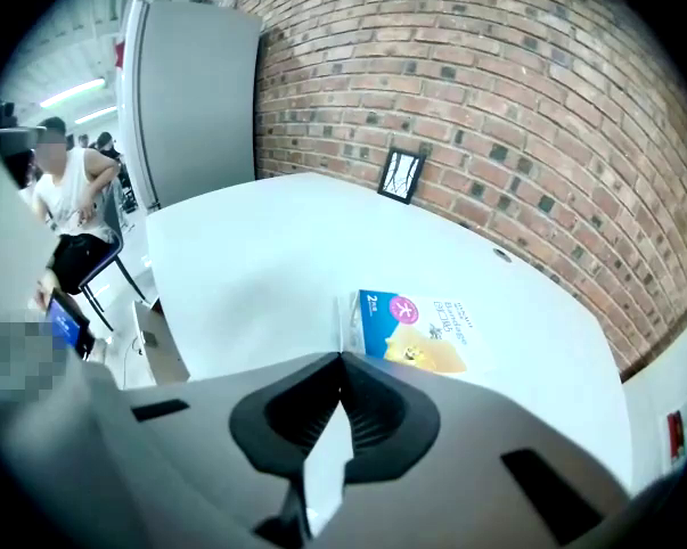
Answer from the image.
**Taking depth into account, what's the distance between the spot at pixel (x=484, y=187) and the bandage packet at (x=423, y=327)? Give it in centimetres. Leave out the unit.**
46.4

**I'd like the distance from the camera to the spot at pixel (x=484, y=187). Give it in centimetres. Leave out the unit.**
36.7

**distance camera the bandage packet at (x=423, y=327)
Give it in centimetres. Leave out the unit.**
17.7

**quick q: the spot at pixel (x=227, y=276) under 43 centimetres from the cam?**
Yes.

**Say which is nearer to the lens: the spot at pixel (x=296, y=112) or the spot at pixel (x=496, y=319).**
spot at pixel (x=496, y=319)

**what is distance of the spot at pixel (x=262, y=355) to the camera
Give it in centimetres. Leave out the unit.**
13.8

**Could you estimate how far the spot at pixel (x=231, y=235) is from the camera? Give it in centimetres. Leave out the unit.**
26.7

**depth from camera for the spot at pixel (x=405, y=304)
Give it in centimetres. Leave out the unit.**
19.7

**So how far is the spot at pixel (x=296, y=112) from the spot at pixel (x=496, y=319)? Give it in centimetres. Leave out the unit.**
91.9

